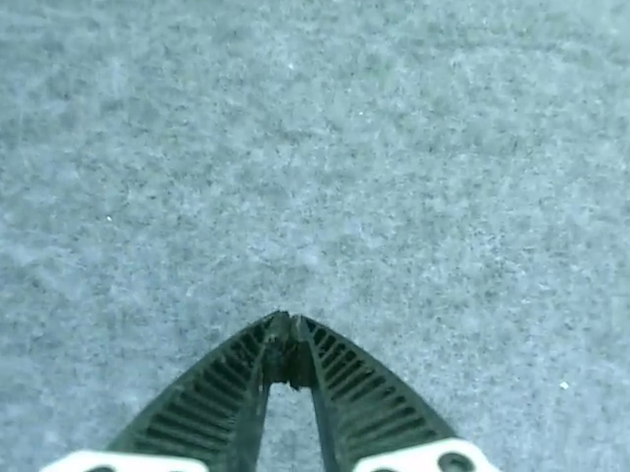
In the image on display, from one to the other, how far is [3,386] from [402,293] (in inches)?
4.86

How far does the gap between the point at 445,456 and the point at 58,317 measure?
11.7cm

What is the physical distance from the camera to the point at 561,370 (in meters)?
0.149

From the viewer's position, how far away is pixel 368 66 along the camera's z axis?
160 mm

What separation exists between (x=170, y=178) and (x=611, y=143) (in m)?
0.159

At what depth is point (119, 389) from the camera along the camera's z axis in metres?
0.133

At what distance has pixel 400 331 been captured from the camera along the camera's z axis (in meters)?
0.145

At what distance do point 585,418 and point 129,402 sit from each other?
14.5cm

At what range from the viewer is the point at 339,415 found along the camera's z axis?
0.089 metres

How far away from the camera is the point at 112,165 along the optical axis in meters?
0.143

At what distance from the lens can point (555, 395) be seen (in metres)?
0.147

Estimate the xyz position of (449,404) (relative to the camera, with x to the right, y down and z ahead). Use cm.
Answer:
(4.0, 5.4, 14.3)

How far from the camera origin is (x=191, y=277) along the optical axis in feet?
0.460

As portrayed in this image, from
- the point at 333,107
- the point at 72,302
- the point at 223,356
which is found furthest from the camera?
the point at 333,107

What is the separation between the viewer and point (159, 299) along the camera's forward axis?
138 millimetres

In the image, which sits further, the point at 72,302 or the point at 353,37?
the point at 353,37

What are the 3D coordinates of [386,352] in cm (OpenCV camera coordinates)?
(2.0, 3.7, 14.3)

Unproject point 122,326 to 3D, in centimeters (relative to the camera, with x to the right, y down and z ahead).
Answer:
(-6.2, 2.8, 13.6)

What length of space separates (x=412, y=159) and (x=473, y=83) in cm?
3.8

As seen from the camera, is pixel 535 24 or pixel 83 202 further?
pixel 535 24

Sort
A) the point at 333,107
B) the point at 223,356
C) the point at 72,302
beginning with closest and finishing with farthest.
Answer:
the point at 223,356 → the point at 72,302 → the point at 333,107

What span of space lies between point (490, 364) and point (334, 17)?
0.435 feet
